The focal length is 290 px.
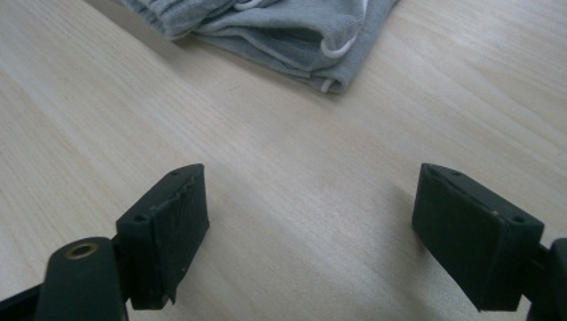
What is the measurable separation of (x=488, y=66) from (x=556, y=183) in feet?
0.193

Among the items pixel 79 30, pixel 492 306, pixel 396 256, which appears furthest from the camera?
pixel 79 30

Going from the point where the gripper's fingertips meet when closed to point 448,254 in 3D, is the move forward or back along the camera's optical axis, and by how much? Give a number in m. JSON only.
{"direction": "back", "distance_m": 0.037}

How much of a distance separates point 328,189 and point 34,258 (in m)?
0.109

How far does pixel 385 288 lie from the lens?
98 millimetres

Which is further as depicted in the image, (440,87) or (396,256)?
(440,87)

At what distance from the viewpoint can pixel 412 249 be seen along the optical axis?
104 millimetres

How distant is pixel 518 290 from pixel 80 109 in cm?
16.3

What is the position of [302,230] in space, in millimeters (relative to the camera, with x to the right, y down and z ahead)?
(7, 26, 107)

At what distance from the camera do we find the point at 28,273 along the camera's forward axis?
101 mm

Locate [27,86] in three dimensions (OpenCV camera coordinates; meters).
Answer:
(-0.118, -0.034, 0.134)

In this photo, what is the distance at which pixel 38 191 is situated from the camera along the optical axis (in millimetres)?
113

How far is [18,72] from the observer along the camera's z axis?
0.137m

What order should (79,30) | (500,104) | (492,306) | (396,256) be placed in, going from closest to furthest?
(492,306) → (396,256) → (500,104) → (79,30)

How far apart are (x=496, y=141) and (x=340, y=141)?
0.065m

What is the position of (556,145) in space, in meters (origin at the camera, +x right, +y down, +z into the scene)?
(0.114, -0.006, 0.121)

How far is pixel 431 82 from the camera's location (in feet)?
0.434

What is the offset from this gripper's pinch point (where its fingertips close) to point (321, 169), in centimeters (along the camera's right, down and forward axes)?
(0.7, -0.3, 0.4)

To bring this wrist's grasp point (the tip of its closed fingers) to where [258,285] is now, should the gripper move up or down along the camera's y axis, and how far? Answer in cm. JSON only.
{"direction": "down", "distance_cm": 3.6}

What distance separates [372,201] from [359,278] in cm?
2.9

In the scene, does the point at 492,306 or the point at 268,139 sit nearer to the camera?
the point at 492,306

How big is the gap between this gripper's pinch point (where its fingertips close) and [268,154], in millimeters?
19

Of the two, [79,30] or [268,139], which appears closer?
[268,139]

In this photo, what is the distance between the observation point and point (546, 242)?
0.105 metres

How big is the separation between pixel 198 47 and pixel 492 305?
0.147 metres

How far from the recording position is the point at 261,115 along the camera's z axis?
0.415 ft

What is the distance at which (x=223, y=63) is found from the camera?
0.138m
